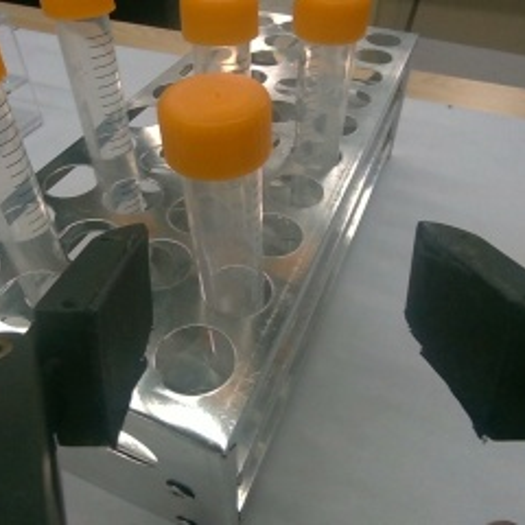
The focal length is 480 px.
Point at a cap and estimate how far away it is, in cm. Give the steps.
Location: (219, 22)
Edge pixels: (182, 22), (257, 22)
Size in the image = 257 − 182 = 75 px
True size ≈ 2.0 cm
Distance = focal length × true size ÷ size in the image = 480 × 2.0 ÷ 75 = 12.8 cm
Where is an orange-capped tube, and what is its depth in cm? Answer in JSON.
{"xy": [213, 108], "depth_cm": 8.3}
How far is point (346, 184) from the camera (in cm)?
15.9
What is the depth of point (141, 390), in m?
0.105
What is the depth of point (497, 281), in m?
0.077
